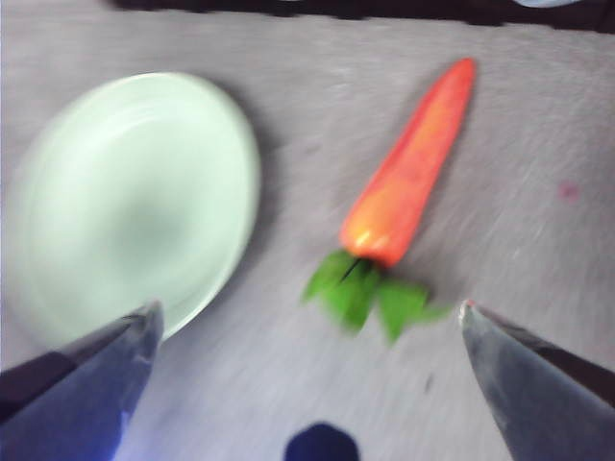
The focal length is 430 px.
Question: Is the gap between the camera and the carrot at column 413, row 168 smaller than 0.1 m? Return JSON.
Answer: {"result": false}

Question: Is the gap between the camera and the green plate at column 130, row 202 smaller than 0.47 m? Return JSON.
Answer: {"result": true}

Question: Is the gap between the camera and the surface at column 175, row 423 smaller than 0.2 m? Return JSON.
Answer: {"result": false}

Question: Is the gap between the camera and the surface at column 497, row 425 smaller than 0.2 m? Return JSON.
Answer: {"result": true}

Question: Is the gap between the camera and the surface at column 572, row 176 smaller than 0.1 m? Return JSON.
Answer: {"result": false}

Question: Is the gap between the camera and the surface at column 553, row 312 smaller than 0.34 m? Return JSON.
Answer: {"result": true}

